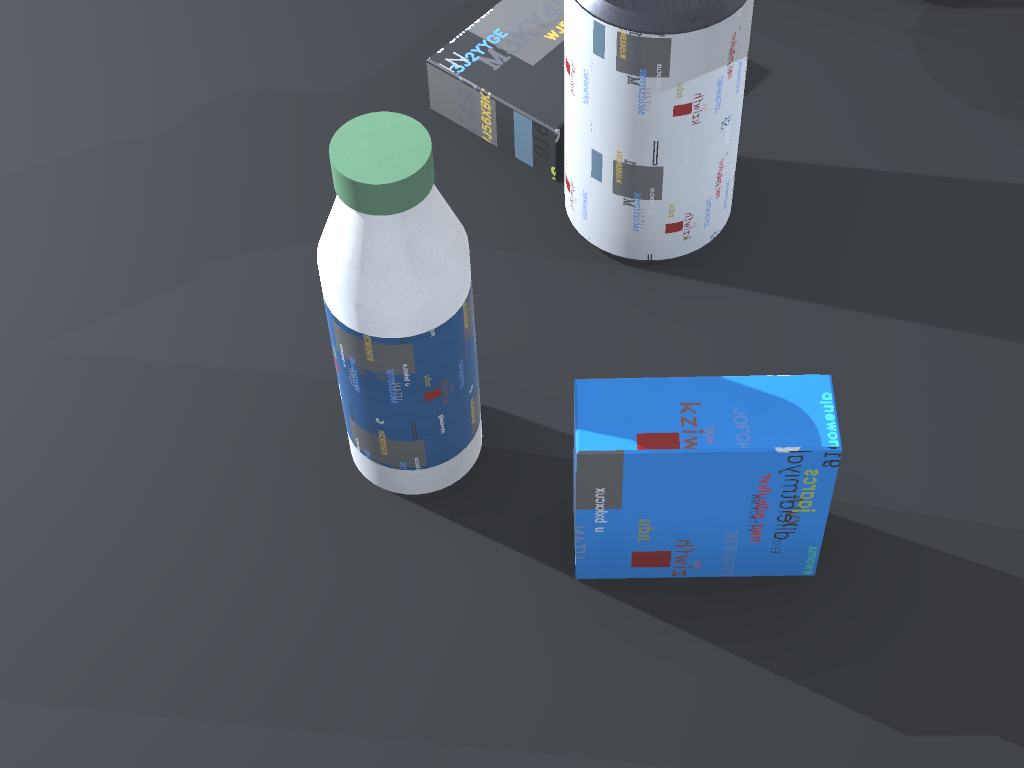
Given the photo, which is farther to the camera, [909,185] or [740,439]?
[909,185]

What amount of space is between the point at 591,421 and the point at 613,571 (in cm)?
7.0

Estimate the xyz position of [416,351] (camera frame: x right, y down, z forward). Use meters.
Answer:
(-0.030, -0.010, 0.531)

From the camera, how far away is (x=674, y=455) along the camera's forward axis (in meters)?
0.512

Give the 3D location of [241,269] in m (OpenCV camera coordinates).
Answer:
(-0.106, -0.045, 0.660)

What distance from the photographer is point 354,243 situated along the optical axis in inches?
19.86

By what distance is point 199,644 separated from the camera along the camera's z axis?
55.9 centimetres

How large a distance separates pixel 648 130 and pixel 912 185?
0.139 meters

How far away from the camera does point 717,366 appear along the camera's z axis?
624 mm

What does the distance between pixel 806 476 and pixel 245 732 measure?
19.5cm

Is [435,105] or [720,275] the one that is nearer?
[720,275]

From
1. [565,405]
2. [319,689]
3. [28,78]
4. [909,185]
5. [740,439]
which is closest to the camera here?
[740,439]

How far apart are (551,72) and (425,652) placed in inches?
9.96

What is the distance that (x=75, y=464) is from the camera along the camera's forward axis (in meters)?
0.605

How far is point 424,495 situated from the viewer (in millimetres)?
593

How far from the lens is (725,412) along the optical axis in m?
0.519

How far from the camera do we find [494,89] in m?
0.677
